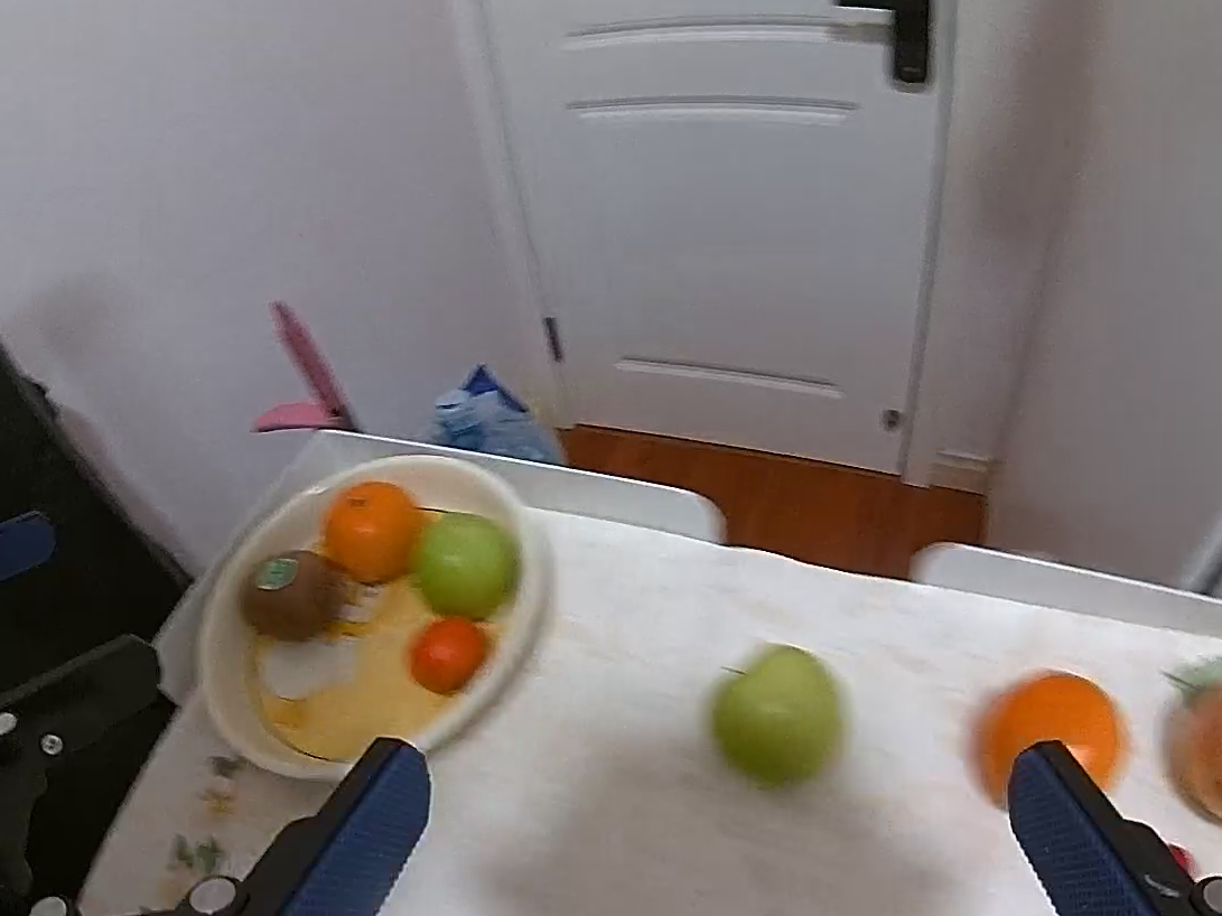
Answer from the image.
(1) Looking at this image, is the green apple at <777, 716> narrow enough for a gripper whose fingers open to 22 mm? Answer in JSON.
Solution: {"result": false}
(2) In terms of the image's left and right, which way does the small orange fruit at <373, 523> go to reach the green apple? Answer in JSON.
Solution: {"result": "right"}
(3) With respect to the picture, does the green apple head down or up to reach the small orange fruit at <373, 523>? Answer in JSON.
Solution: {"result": "up"}
